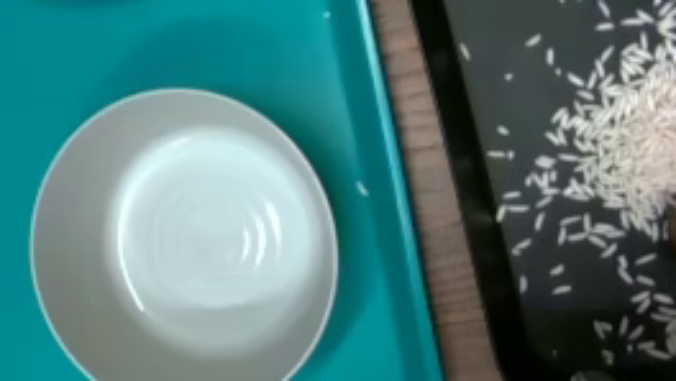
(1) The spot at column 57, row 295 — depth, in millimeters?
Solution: 316 millimeters
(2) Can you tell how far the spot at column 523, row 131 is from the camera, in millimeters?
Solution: 323 millimeters
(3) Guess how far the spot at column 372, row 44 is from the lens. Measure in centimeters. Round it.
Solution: 32 centimeters
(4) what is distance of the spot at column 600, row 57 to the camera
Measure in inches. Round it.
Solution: 13 inches
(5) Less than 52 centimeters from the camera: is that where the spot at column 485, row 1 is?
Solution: Yes
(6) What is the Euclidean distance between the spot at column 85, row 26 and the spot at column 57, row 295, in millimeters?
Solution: 121 millimeters
